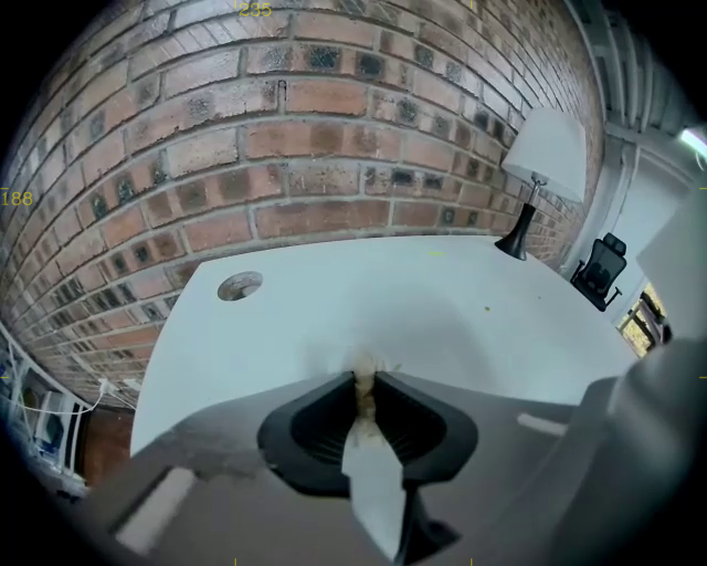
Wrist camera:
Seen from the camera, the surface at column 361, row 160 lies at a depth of 223 millimetres.
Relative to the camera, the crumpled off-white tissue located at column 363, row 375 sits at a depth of 112 millimetres.
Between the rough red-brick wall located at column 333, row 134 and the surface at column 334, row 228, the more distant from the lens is the surface at column 334, row 228.
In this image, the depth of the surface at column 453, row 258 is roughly 276 millimetres.
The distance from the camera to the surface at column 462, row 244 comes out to 334 millimetres.
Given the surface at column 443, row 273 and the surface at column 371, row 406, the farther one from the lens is the surface at column 443, row 273.
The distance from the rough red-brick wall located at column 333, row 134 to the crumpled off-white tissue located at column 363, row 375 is 296 millimetres.
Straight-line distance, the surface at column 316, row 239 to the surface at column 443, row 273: 216 millimetres.
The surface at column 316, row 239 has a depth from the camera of 282 millimetres.
